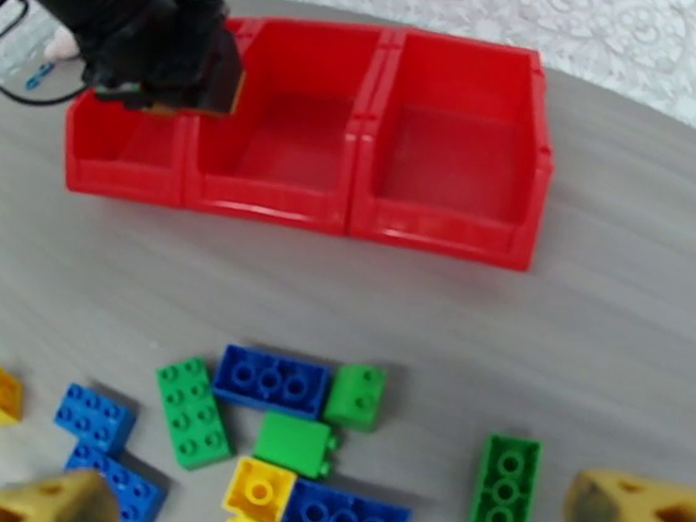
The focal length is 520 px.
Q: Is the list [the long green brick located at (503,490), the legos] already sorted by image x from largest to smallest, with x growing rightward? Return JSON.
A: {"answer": "yes"}
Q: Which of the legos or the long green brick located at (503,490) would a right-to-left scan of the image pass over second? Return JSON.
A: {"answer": "the legos"}
